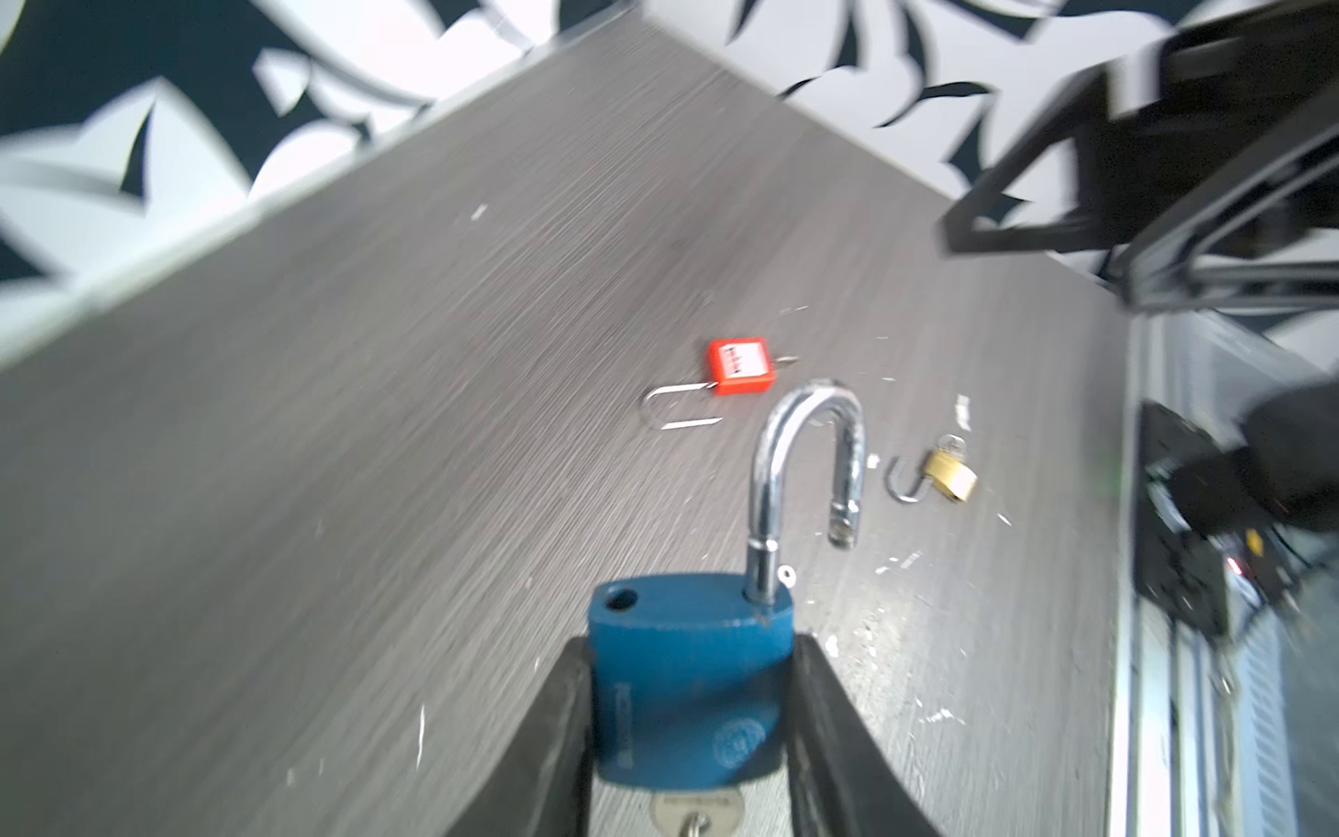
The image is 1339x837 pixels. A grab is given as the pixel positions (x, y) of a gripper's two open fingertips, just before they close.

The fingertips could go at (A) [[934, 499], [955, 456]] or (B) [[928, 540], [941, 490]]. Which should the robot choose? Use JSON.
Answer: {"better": "A", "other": "finger_hits_object"}

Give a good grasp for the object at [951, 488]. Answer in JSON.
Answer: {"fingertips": [[932, 503], [958, 453]]}

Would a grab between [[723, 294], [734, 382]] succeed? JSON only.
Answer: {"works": false, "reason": "finger_hits_object"}

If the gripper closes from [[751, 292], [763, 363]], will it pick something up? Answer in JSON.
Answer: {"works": false, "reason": "finger_hits_object"}

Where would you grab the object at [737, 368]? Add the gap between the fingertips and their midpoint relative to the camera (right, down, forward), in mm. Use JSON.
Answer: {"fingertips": [[727, 333], [746, 415]], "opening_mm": 73, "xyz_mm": [41, -20, 384]}

